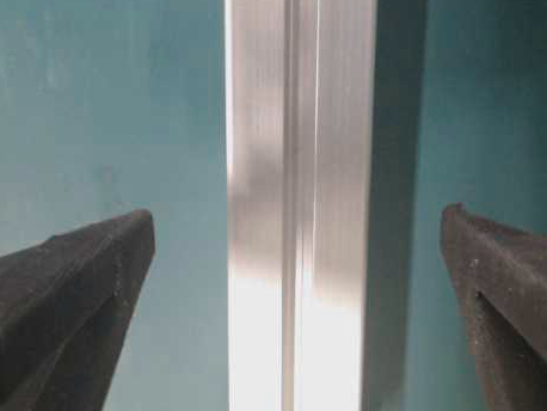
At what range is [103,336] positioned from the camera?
0.133 m

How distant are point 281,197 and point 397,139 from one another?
0.066m

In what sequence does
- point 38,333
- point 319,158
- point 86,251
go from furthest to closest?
1. point 319,158
2. point 86,251
3. point 38,333

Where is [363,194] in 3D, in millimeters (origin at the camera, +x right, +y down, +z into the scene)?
(18, -2, 158)

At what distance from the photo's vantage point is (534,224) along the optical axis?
0.221 metres

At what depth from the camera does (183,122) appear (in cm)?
20.9

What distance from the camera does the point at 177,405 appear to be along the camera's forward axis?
0.766 feet

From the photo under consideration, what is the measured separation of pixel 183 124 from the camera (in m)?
0.209

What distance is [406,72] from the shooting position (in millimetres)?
208

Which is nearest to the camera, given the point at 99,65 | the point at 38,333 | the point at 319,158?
the point at 38,333

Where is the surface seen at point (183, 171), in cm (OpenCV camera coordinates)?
(-2.5, -0.9, 21.2)

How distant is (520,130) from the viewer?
21.3 centimetres

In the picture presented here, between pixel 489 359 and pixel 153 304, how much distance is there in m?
0.115

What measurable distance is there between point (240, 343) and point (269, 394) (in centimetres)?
1.4

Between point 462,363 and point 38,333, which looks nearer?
point 38,333

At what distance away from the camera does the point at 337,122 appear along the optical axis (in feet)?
0.505

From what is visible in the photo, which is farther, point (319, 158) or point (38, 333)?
point (319, 158)

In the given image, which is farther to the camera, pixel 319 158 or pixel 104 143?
pixel 104 143

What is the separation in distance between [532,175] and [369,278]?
0.054m

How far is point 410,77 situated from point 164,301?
9.3 cm

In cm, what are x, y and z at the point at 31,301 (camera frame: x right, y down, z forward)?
(-3.0, 1.2, 9.7)

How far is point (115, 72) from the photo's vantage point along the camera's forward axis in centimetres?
20.5

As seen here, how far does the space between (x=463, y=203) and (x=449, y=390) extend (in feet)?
0.193
